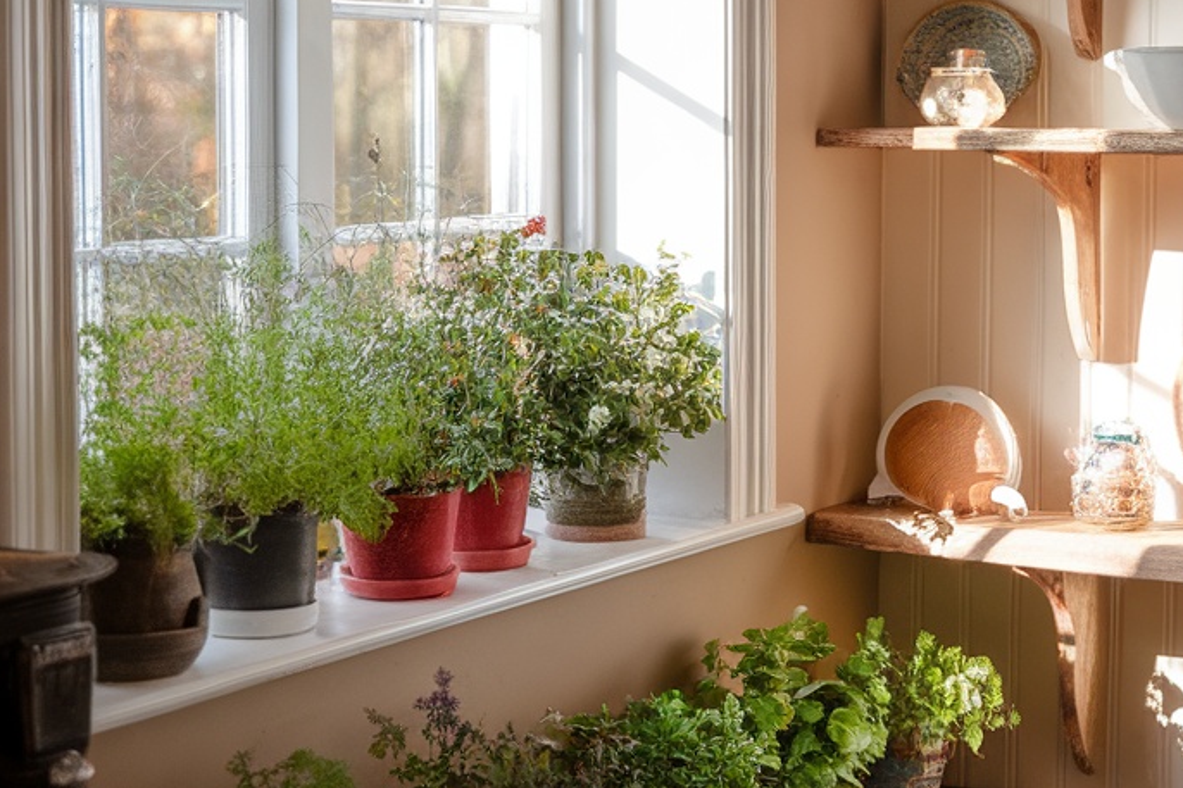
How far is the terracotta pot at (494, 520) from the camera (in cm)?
275.4
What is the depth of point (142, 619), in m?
2.141
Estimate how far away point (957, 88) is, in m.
3.197
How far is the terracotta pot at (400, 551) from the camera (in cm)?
257.6
